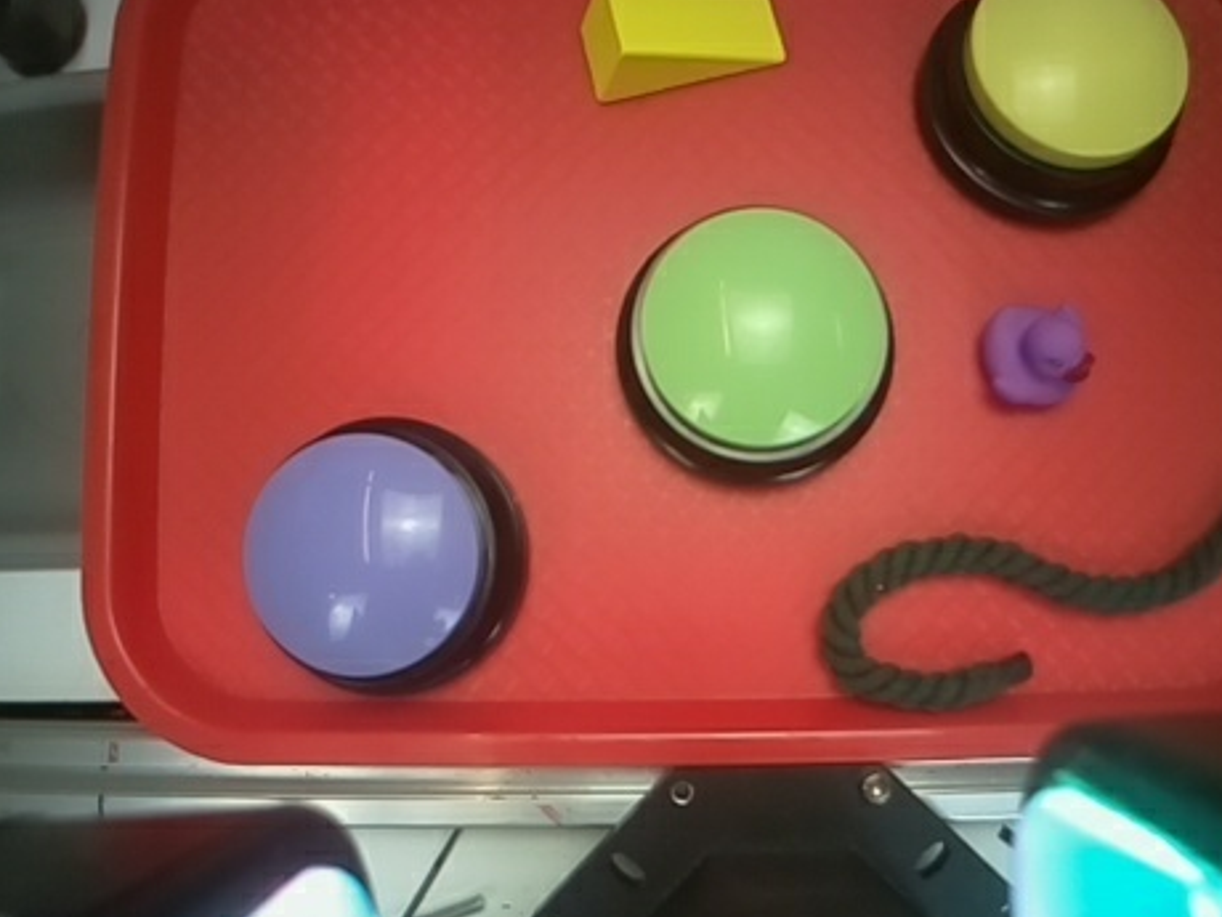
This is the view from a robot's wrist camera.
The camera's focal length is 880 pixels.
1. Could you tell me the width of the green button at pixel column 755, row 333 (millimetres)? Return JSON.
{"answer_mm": 78}
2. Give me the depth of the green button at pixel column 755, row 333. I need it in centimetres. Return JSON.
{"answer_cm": 25.2}
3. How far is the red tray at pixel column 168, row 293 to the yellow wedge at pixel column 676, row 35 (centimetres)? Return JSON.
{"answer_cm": 18.8}
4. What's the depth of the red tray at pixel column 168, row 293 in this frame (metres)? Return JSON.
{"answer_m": 0.282}
